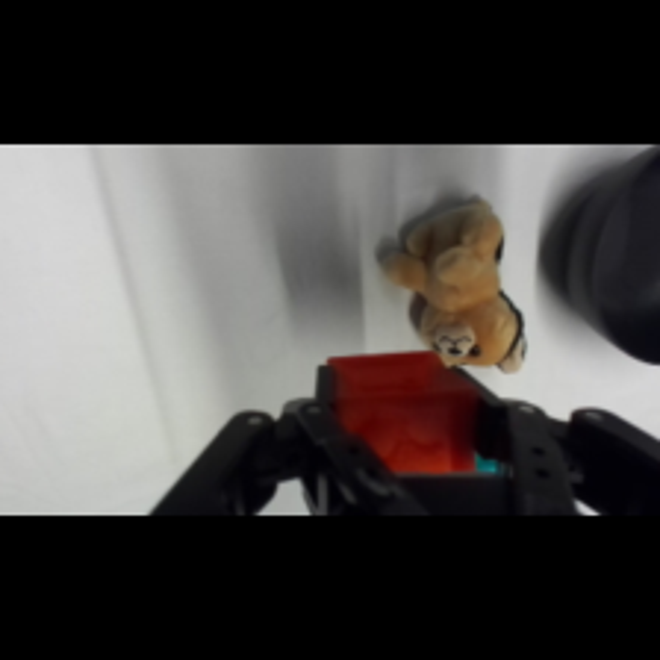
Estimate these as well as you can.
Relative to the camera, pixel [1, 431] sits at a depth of 30.4cm.
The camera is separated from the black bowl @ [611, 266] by 31.0cm.
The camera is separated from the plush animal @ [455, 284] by 23.7cm.
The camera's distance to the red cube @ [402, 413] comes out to 12.4cm.
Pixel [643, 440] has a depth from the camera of 10.1cm.
